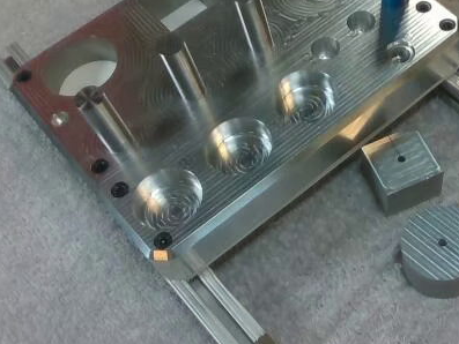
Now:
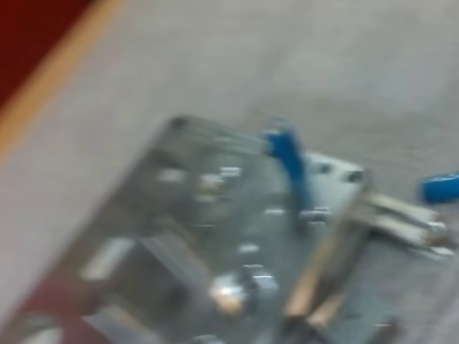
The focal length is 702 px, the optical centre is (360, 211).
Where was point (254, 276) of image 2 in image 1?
[323, 85]
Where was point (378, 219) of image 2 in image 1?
[453, 79]
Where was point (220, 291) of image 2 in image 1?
[285, 87]
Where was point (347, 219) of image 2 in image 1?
[430, 66]
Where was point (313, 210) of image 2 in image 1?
[397, 42]
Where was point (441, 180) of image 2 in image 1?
out of view
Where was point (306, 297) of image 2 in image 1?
[360, 125]
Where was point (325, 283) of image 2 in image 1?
[381, 119]
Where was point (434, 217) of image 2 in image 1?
out of view
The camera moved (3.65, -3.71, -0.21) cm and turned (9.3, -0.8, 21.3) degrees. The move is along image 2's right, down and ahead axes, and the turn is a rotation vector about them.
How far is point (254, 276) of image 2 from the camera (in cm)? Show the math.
Match in image 1: (323, 85)
Lens distortion: small
With the camera's turn undone = (323, 85) rotated by (-9.3, 0.8, -21.3) degrees = (311, 218)
Parallax in y = 218 - 276 = -58 px
Pixels from centre = 218 - 211 = 7 px
Depth = (focal length * move down - pixels from centre * move ahead) / parallax = (702 * (-3.71) - 7 * (-0.21)) / (-58) = (-2604.42 - (-1.47)) / (-58) = -2602.95 / (-58) = 44.9 cm
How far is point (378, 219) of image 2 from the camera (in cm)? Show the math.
Match in image 1: (453, 79)
Lens distortion: small
With the camera's turn undone = (453, 79) rotated by (-9.3, 0.8, -21.3) degrees = (428, 166)
Parallax in y = 166 - 219 = -53 px
Pixels from centre = 166 - 211 = -45 px
Depth = (focal length * move down - pixels from centre * move ahead) / parallax = (702 * (-3.71) - (-45) * (-0.21)) / (-53) = (-2604.42 - 9.45) / (-53) = -2613.87 / (-53) = 49.3 cm
